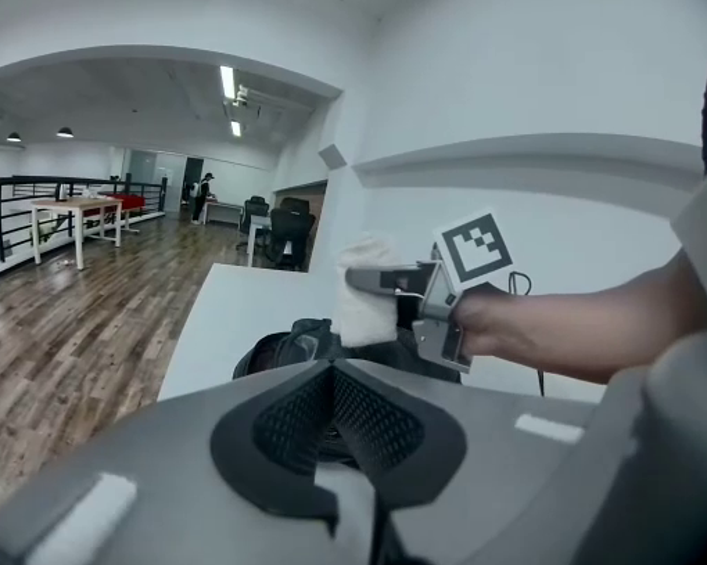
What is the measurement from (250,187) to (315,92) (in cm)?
422.5

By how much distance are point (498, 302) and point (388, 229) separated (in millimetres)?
1256

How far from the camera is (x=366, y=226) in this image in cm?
160.4

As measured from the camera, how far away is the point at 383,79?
1171 mm

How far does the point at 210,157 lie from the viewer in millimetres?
3984

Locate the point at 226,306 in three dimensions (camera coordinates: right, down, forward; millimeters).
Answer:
(-345, 73, 514)

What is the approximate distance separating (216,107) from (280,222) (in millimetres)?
4666

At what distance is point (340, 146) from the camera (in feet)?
4.759

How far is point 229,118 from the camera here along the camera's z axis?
10.940ft

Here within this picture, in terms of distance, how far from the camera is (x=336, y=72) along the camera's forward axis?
1.245 metres

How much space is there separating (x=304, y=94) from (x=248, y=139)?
8.036 ft

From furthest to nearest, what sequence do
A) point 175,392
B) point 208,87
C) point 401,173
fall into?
point 208,87
point 401,173
point 175,392

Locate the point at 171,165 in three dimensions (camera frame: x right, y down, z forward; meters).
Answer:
(-4.571, -2.903, 3.621)

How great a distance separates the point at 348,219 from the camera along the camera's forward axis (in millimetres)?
1689

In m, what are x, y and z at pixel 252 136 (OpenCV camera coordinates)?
(-2.554, -3.791, 4.267)

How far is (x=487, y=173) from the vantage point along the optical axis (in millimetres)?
790

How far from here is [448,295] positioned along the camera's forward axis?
192 mm

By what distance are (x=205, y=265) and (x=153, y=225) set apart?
3029 millimetres

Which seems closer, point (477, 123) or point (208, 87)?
point (477, 123)

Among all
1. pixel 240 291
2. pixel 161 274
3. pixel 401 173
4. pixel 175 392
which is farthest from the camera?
pixel 161 274

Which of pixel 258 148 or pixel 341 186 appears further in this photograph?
pixel 258 148

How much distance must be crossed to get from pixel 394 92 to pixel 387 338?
5.162 ft

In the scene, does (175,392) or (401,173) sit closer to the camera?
(175,392)
